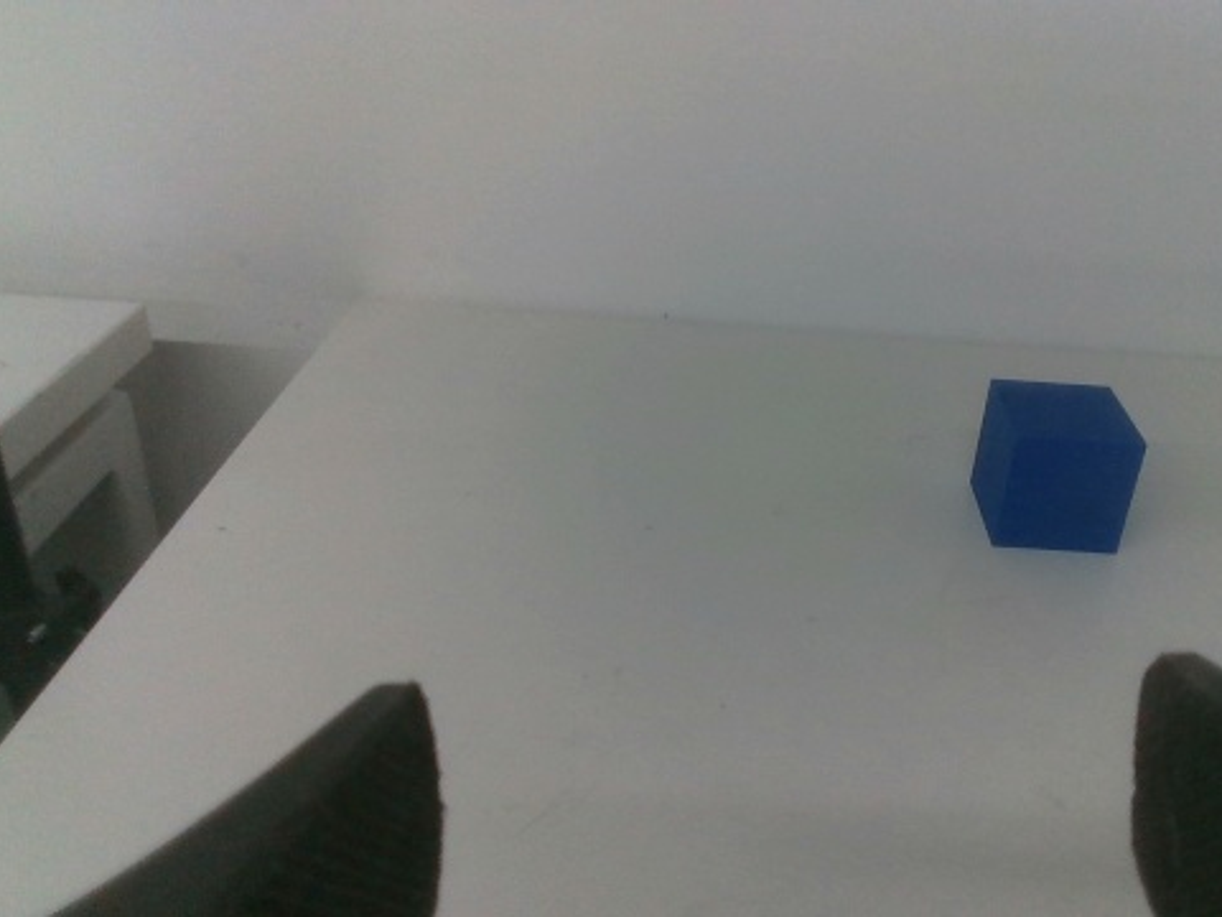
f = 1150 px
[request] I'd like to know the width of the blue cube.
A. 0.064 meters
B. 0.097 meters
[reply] A
